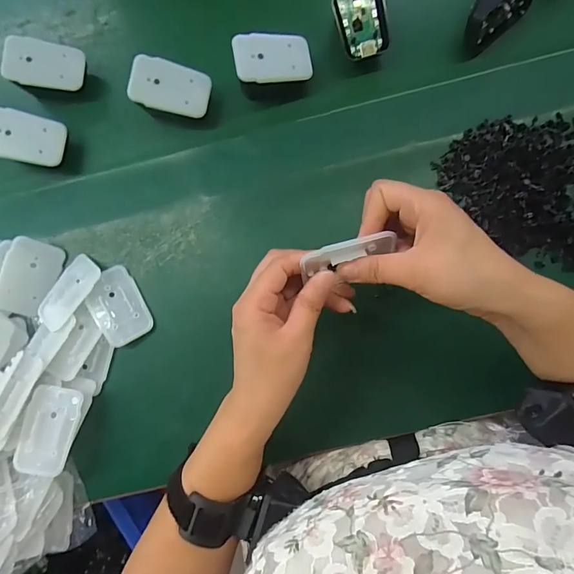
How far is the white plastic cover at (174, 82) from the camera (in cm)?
36.4
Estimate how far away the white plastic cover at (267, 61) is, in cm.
35.9
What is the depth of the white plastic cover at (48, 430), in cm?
33.1
